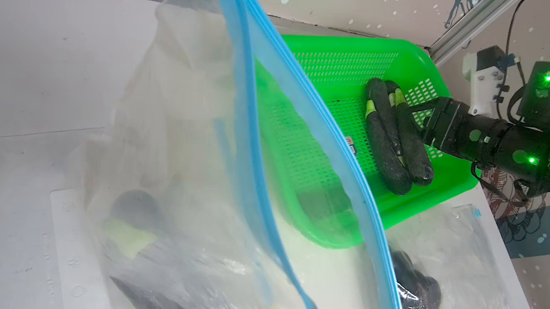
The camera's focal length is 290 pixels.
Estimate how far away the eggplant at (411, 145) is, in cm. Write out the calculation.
Real span ≈ 16.1 cm
Edge pixels: (394, 98), (426, 185)
Apparent span = sqrt((426 - 394)^2 + (185 - 98)^2) = 93 px
Distance = focal length * real span / apparent span = 290 * 16.1 / 93 = 50.2 cm
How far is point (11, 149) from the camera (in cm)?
28.9
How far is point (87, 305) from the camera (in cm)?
27.4
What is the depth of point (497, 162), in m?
0.35
